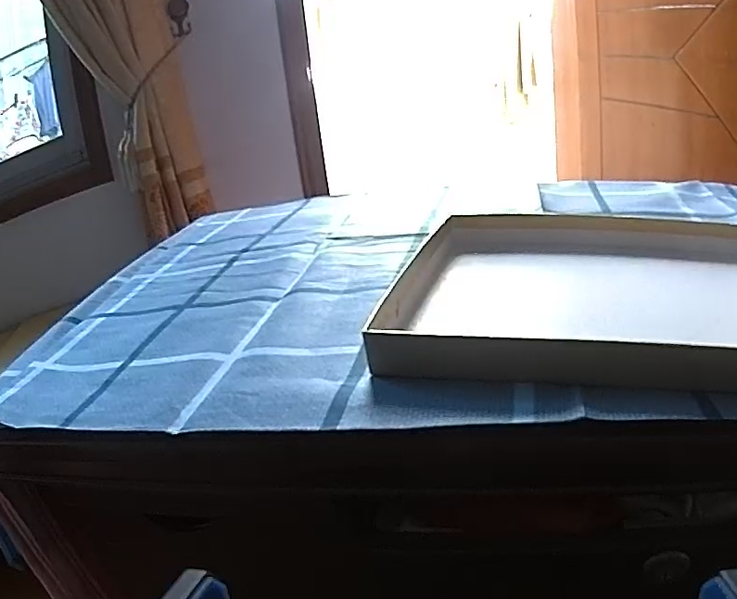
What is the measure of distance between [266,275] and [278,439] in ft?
0.91

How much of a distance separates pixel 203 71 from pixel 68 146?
440mm

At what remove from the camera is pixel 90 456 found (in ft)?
1.18

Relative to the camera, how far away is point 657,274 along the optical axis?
1.429 ft

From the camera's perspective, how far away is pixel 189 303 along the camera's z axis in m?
0.54

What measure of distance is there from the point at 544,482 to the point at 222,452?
19.1 cm

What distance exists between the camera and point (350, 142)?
187.6 cm

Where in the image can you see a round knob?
(666, 566)

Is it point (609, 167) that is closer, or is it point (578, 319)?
point (578, 319)

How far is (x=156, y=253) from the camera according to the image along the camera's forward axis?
0.74 meters

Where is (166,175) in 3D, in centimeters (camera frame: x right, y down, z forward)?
(-52.9, -33.7, 140.1)

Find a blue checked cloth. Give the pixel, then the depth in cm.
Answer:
(182, 327), 48.9 cm

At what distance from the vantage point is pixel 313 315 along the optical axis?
45.5cm

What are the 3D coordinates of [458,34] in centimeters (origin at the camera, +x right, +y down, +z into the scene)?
(26.9, -93.0, 180.7)

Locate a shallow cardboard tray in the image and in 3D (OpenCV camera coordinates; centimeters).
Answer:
(608, 360), at (13.2, 3.1, 29.3)

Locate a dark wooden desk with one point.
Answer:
(256, 524)

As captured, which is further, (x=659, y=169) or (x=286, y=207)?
(x=659, y=169)

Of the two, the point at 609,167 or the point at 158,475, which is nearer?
the point at 158,475

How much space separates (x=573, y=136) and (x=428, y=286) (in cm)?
131.0

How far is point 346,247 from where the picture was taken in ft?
2.00

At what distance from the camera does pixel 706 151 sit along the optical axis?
1.06 m
